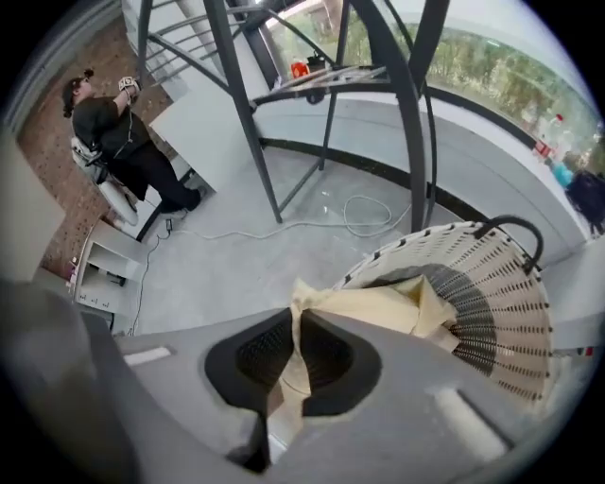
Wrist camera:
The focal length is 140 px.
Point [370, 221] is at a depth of 24.2 inches.
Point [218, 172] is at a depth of 41.2 inches.
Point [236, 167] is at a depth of 44.5 inches.
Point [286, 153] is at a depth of 40.9 inches.
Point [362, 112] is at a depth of 18.4 inches.
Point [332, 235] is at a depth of 25.3 inches.
